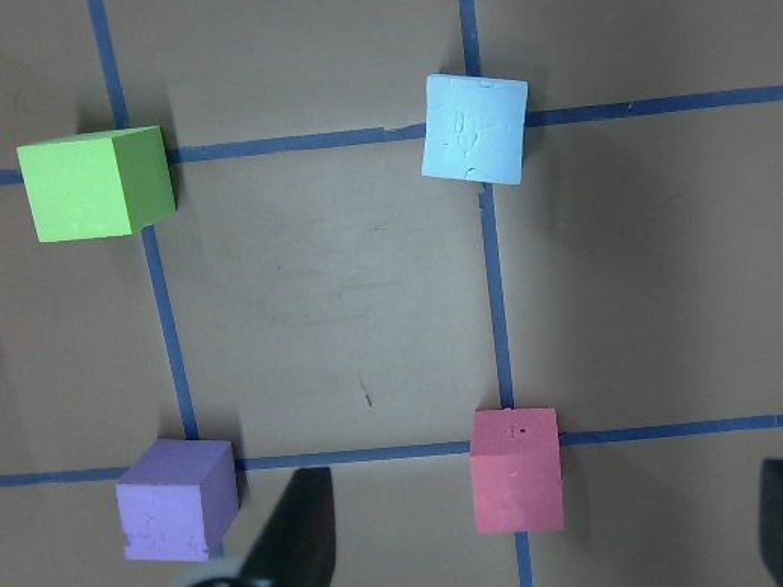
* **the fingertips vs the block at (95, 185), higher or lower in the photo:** lower
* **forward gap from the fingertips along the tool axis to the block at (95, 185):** 0.26 meters
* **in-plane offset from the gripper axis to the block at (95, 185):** left: 0.25 meters and up: 0.05 meters
